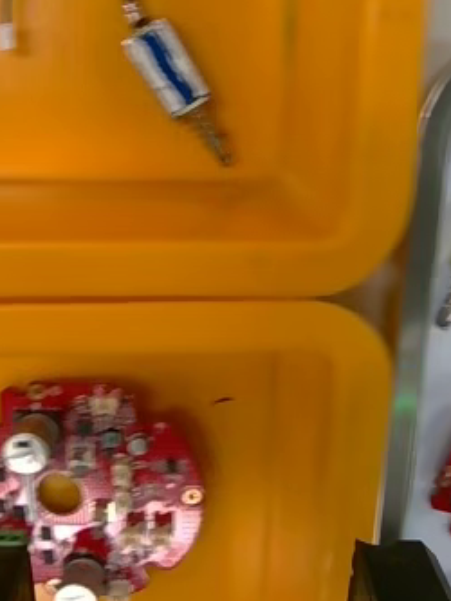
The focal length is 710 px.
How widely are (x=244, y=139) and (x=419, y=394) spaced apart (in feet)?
0.374

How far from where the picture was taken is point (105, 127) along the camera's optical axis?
23.7cm

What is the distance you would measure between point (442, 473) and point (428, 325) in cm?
7.6

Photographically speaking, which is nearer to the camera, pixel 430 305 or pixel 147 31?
pixel 147 31

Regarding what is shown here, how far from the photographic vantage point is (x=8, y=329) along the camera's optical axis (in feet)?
0.623

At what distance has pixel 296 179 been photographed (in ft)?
0.774

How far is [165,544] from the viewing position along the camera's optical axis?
0.277 m

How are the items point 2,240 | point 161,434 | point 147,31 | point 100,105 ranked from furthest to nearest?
point 161,434
point 100,105
point 147,31
point 2,240

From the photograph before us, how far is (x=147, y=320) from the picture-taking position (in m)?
0.194

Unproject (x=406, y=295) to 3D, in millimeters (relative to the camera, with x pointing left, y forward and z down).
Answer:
(-61, 244, -2)

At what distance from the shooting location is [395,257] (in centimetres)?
24.4

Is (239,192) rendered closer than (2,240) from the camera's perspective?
No

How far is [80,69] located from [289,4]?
0.074 metres

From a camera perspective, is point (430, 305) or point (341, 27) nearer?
point (341, 27)

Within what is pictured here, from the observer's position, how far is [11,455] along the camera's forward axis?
0.817 feet

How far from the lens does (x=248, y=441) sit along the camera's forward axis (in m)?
0.285

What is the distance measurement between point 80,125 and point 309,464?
0.136m

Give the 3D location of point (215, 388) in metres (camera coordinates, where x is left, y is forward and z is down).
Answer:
(0.004, 0.275, 0.033)

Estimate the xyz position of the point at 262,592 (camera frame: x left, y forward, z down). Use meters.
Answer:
(-0.015, 0.309, 0.121)

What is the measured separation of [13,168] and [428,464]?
200mm

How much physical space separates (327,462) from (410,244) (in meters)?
0.076

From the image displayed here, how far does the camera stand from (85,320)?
0.629 ft

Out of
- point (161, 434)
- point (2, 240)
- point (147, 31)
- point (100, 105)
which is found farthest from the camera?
point (161, 434)
